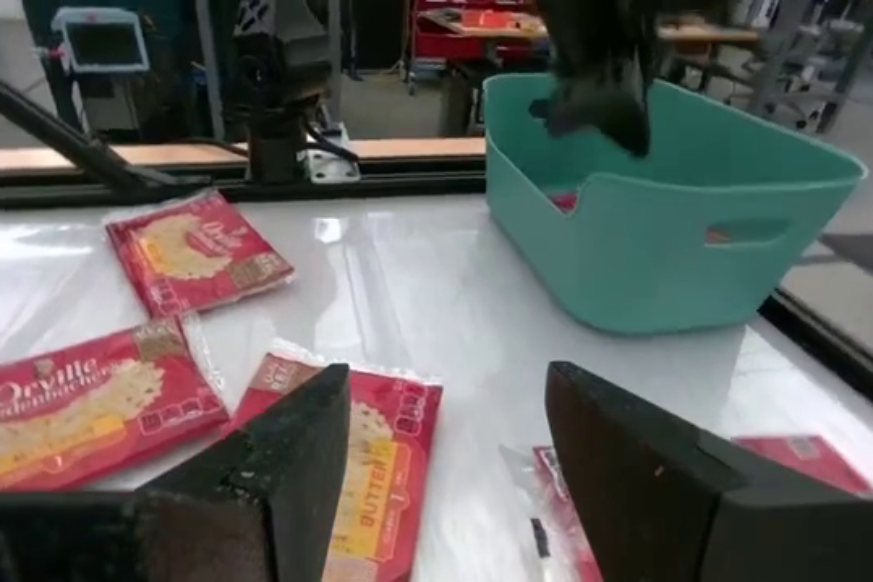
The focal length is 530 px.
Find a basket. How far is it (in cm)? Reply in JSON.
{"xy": [679, 234], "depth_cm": 30.4}
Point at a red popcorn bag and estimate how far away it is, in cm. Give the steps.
Position in the image: (201, 260)
Endpoints: (125, 270), (260, 236)
Size in pixels = sqrt((260 - 125)^2 + (270 - 236)^2) = 139 px
Actual size ≈ 10.4 cm
Distance from the camera = focal length * actual size / size in pixels = 530 * 10.4 / 139 = 39.7 cm
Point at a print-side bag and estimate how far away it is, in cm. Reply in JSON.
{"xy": [396, 401], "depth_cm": 29.1}
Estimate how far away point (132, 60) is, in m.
2.149
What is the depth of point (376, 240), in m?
0.461
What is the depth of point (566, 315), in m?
0.384
